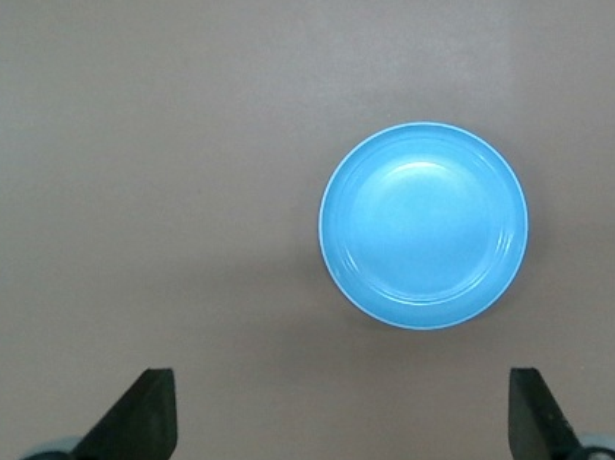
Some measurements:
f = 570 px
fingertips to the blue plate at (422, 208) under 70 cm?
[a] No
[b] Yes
b

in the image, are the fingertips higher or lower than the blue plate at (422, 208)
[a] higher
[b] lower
b

